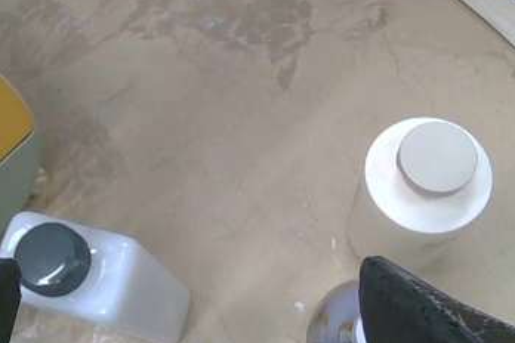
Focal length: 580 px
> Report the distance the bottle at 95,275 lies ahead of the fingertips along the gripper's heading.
The bottle at 95,275: 3.0in.
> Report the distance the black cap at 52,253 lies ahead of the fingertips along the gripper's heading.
The black cap at 52,253: 3.1in.
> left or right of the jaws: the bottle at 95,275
It's left for the bottle at 95,275.
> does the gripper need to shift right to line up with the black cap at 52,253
No
